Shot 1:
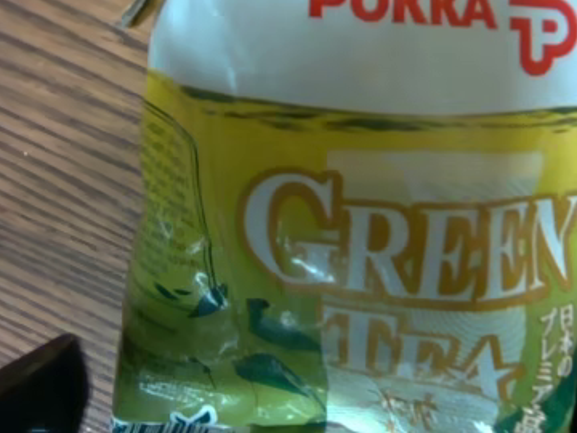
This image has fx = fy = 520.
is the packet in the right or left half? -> Right.
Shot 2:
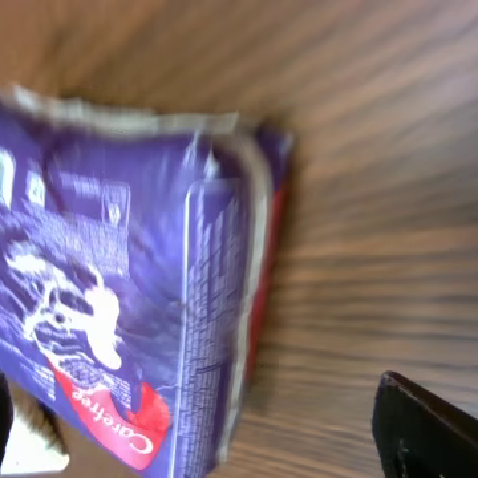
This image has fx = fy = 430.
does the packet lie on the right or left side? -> Left.
